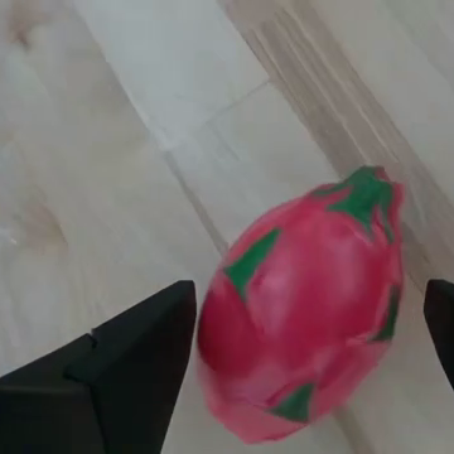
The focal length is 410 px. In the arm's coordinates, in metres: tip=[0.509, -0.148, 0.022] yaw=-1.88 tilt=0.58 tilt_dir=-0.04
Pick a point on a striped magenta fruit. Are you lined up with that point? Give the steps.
Striped magenta fruit: pixel (296, 322)
Where the gripper would land: (314, 301)
Gap right in the picture ≈ -0.002 m
Gap up in the picture ≈ -0.005 m
Picture right, in the arm's axes = (cos(yaw), sin(yaw)) = (cos(-1.88), sin(-1.88)) = (-0.304, -0.953)
Picture up, in the arm's axes = (-sin(yaw), cos(yaw)) = (0.953, -0.304)
Move = gap right × picture right + gap up × picture up = -0.002 × (-0.304, -0.953) + (-0.005) × (0.953, -0.304) = (-0.004, 0.003) m
Target = tip + move = (0.509, -0.148) + (-0.004, 0.003) = (0.505, -0.145) m
Length of the move = √((-0.004)² + 0.003²) = 0.005 m
Lined up (within 0.02 m)? 0.005 < 0.02, so yes
